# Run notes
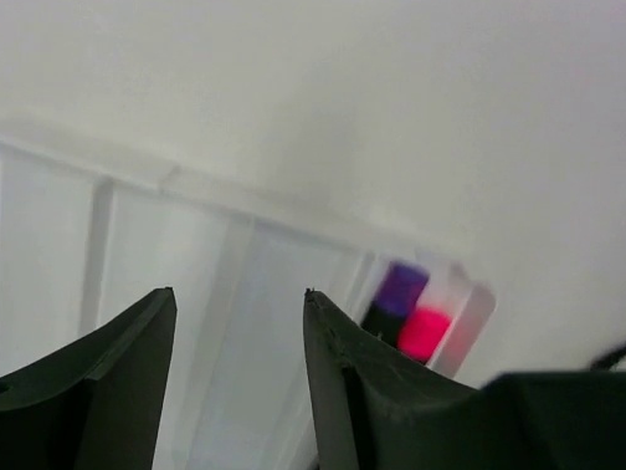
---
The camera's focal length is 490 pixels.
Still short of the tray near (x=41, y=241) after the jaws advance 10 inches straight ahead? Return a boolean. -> false
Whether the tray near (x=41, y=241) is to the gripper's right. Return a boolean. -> false
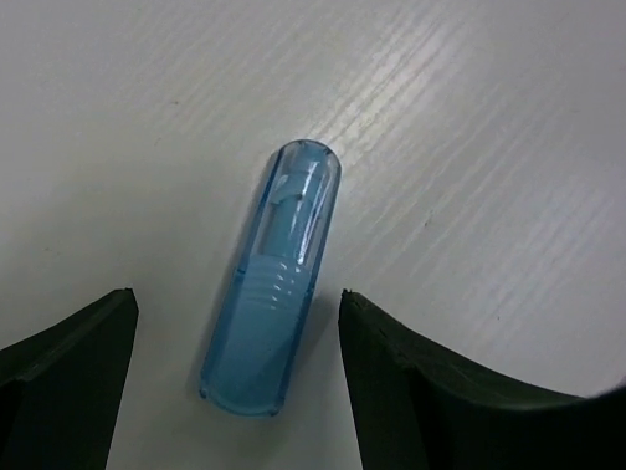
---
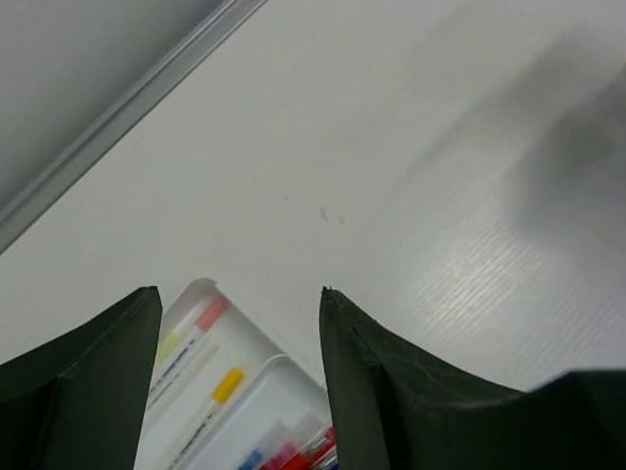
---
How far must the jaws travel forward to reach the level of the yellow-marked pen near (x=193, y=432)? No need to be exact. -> 2 inches
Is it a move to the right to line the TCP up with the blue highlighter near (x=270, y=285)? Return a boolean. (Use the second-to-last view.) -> true
